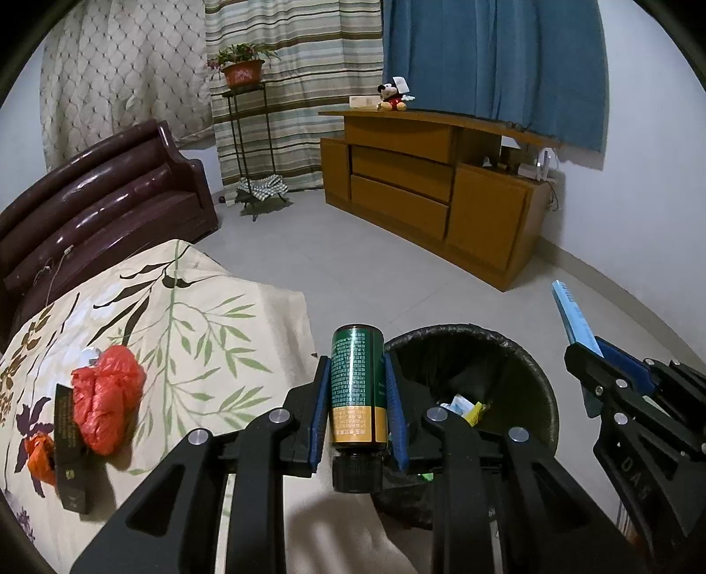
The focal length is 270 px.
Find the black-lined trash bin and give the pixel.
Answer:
(538, 375)

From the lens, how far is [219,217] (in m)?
1.875

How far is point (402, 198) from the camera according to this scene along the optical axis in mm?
1288

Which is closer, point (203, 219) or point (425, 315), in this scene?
point (425, 315)

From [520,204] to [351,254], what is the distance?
2.744ft

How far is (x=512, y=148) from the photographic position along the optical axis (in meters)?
0.982

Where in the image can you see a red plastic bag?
(105,397)

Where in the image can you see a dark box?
(68,446)

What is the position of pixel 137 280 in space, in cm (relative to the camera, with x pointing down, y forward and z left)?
(-2.4, 29.0, 31.3)

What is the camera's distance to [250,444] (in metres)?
0.062

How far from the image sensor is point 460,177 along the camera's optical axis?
3.198ft

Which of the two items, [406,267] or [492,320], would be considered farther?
[406,267]

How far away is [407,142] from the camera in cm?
105.0

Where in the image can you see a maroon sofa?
(110,194)

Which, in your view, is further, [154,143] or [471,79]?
[154,143]

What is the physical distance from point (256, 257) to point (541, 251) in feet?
5.363

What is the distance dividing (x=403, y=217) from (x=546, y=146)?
2.665 ft

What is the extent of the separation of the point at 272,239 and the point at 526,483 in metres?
1.618

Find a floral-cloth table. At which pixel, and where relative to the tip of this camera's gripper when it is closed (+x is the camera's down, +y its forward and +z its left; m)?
[198,309], offset (-0.023, 0.091, 0.148)

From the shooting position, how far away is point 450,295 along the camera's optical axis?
110.4cm

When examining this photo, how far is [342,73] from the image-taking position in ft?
4.800

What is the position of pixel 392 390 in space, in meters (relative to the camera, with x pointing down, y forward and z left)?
(0.033, 0.092, -0.012)

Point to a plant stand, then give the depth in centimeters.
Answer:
(239, 141), 165.8 centimeters
